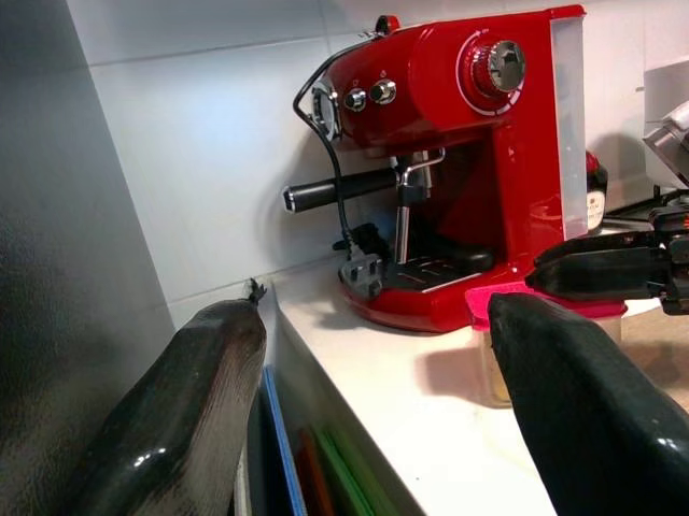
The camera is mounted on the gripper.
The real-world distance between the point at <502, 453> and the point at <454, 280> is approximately 21 cm.
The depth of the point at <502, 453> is 26 cm.
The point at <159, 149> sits 54 cm from the camera.
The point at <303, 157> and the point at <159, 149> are 18 cm apart.
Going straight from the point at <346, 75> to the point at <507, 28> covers 15 cm.
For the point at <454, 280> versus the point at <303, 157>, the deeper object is the point at <303, 157>.
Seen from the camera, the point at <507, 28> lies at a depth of 40 cm.
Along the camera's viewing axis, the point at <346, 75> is 43 cm out.
